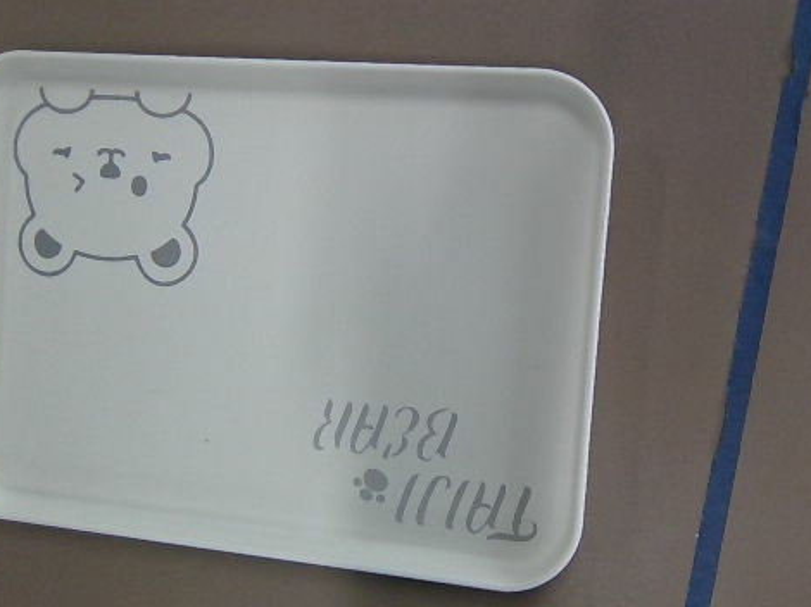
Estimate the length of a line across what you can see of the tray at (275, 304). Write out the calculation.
Real size ≈ 22.4 cm
Opposite edges: (252, 553), (290, 62)
Size in the image = √((290 − 252)² + (553 − 62)²) = 492 px
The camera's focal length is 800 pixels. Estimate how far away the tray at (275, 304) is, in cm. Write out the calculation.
Distance from the camera = focal length × real size ÷ size in the image = 800 × 22.4 ÷ 492 = 36.4 cm
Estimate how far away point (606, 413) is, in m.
0.34
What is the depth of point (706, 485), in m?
0.34
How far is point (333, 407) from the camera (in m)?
0.36
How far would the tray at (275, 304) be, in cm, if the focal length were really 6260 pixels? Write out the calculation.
Distance from the camera = focal length × real size ÷ size in the image = 6260 × 22.4 ÷ 492 = 285.0 cm
